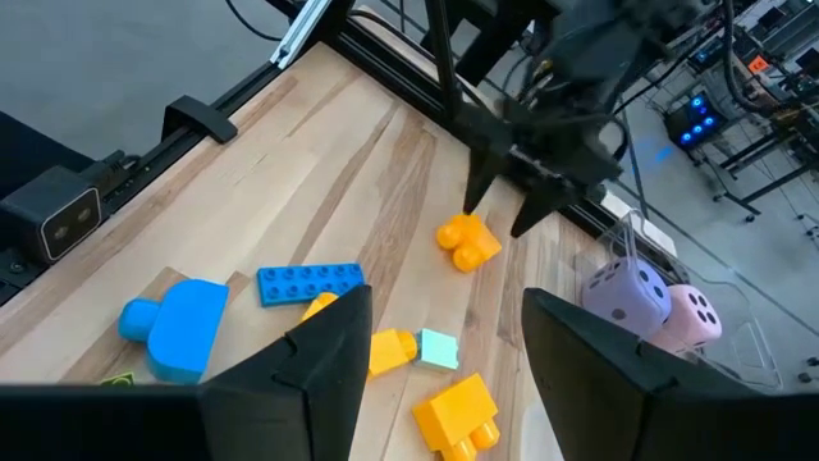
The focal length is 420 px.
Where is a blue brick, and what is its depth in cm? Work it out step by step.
Position in the image: (291, 283)
Edges: (259, 287), (364, 280)
Size in pixels = √((364 - 259)² + (287 - 280)²) = 105 px
Actual size ≈ 9.5 cm
Depth = focal length × actual size / size in pixels = 420 × 9.5 / 105 = 38.0 cm
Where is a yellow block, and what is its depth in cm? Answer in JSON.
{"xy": [453, 416], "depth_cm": 34.2}
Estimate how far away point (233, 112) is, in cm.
43.4
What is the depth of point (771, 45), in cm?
417.0
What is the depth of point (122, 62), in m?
1.446
